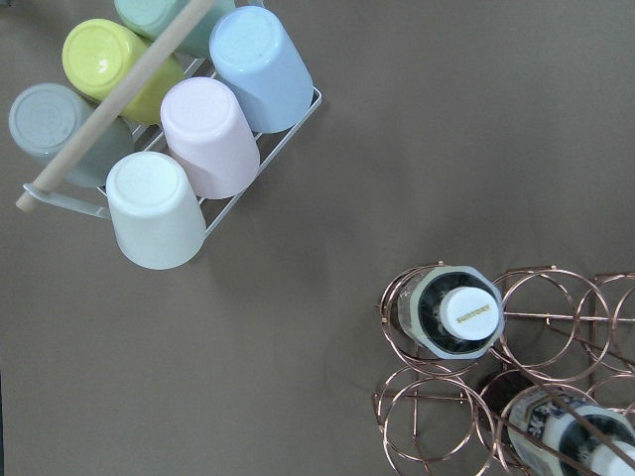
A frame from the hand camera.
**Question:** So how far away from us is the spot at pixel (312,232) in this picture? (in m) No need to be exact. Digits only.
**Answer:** 0.53

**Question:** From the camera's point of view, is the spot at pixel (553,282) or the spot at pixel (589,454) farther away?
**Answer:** spot at pixel (553,282)

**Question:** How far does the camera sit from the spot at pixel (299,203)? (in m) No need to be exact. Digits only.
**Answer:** 0.53

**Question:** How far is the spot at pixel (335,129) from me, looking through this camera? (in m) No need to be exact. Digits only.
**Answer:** 0.53

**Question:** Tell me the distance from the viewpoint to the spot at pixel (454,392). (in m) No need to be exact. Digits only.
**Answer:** 0.51

